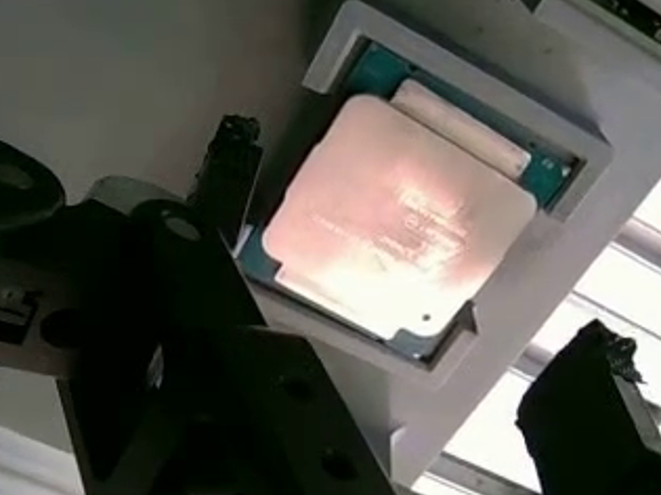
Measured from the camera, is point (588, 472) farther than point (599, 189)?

No.

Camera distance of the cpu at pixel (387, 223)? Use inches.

From where the picture was taken, the cpu at pixel (387, 223) is about 6.3 inches away.

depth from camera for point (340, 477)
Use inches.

Relative to the camera, point (340, 477) sits at a depth of 3.1 inches.

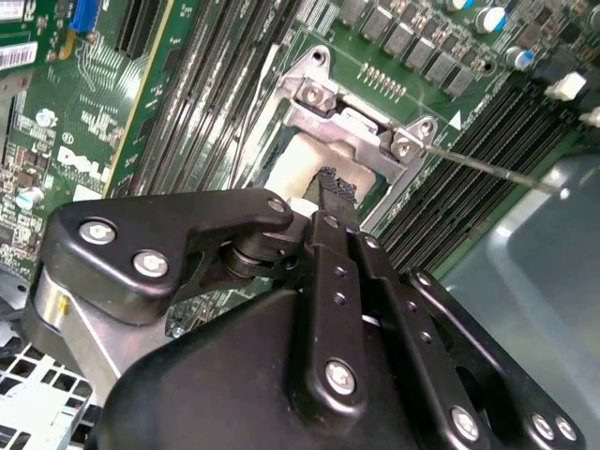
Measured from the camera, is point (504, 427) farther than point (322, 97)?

No.

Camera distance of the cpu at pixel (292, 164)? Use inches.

From where the picture was taken, the cpu at pixel (292, 164) is about 6.5 inches away.

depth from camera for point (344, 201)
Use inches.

Relative to the camera, point (344, 201) sits at a depth of 5.8 inches.

